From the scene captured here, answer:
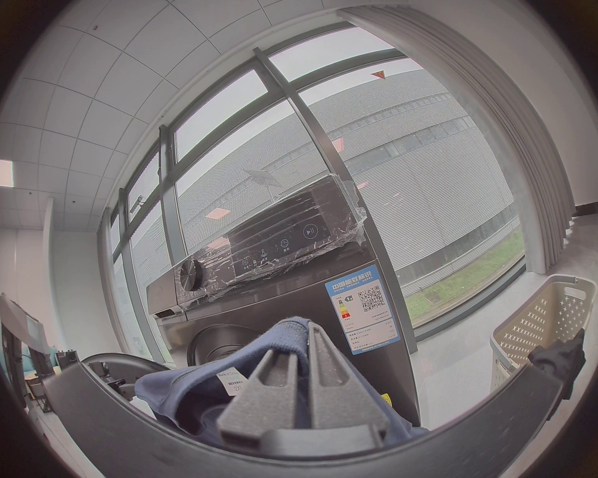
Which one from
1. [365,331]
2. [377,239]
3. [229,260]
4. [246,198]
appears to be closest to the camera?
[365,331]

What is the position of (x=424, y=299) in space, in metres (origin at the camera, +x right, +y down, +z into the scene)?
(0.746, 0.363, 0.784)

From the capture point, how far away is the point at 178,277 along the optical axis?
0.949 feet

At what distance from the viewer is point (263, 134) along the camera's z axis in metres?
1.135

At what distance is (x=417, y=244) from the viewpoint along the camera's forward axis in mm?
795

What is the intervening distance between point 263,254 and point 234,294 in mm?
88

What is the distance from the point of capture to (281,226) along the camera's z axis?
0.704 feet

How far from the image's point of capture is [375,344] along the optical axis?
0.575 ft

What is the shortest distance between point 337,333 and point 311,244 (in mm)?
123

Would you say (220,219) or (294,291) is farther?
(220,219)

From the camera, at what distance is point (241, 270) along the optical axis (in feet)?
0.737

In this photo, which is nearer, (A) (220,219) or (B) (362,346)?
(B) (362,346)

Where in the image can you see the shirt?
(200,385)

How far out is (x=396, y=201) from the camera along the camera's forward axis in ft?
2.698

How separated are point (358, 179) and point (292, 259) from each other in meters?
0.855

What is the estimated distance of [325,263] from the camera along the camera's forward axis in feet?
0.640

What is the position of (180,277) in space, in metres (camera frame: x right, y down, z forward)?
(-0.233, 0.075, 0.267)

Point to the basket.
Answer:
(549, 323)

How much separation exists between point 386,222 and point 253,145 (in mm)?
1125
